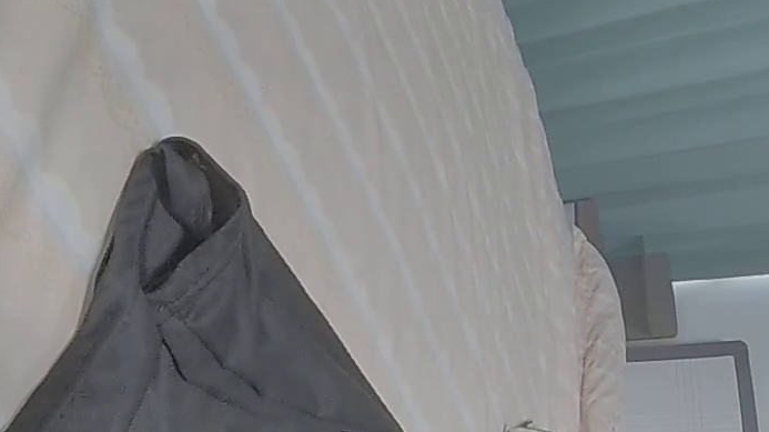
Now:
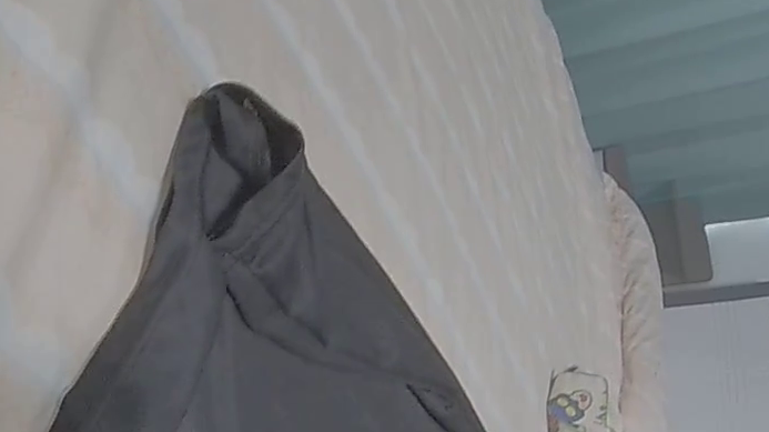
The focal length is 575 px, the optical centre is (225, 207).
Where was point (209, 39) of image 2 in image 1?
[167, 94]
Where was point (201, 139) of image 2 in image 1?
[146, 193]
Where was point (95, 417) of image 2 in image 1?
out of view
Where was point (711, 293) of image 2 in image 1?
[674, 350]
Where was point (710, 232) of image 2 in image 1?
[677, 289]
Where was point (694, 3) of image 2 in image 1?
[671, 64]
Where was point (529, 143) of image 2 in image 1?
[495, 197]
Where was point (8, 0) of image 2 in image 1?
out of view
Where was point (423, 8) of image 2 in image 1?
[394, 63]
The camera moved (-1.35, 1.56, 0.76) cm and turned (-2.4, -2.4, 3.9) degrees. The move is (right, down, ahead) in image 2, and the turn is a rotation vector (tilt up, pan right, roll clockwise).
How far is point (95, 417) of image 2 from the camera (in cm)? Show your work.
Same point in image 1: out of view, so can't triangulate
Depth: about 18.5 cm
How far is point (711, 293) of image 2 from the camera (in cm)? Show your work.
Same point in image 1: (674, 350)
Lens distortion: too large to triangulate
Depth: about 134.2 cm
